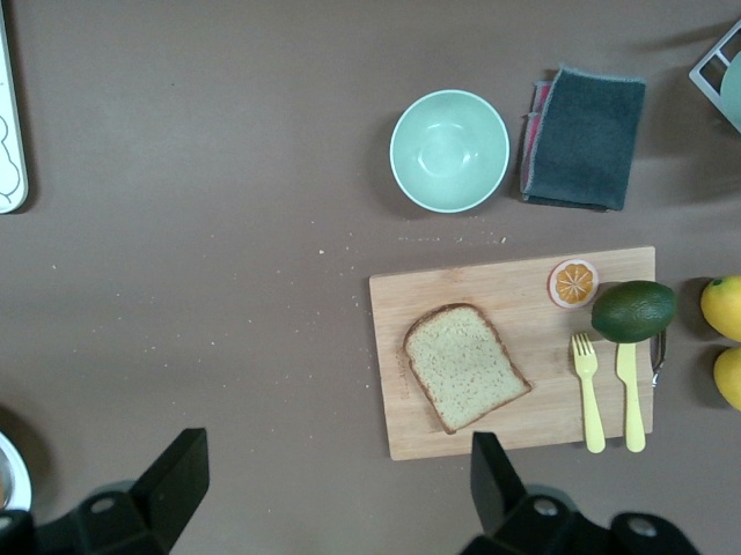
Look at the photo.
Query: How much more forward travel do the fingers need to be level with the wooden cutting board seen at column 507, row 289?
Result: Approximately 353 mm.
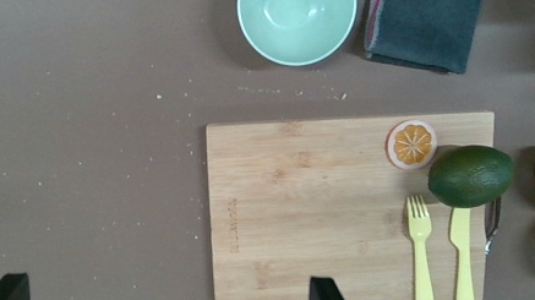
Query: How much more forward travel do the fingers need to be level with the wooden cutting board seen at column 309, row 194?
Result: Approximately 376 mm.
